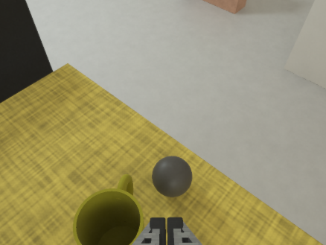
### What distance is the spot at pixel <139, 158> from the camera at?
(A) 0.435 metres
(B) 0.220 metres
A

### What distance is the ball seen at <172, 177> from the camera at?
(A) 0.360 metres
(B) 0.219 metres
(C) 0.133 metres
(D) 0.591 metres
A

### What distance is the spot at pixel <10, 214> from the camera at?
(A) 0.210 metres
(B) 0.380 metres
B

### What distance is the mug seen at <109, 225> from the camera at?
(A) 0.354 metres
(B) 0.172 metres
A

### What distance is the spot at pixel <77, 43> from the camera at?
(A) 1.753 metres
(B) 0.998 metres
A

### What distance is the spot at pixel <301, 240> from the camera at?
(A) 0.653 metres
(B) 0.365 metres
B

